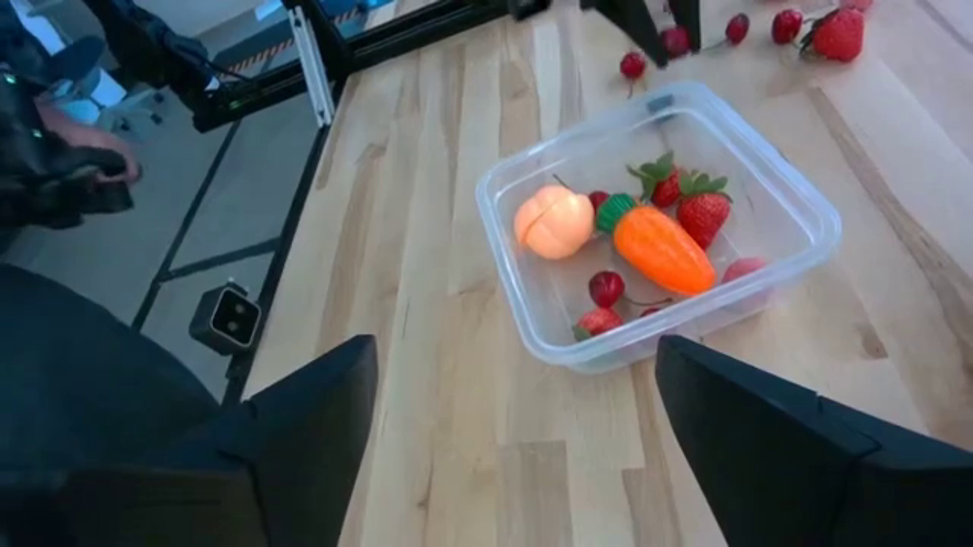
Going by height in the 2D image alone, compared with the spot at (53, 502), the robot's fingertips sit higher.
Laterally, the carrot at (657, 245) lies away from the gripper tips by 4 inches to the right.
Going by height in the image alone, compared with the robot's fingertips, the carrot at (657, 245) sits higher.
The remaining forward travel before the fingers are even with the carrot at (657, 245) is 8 inches.
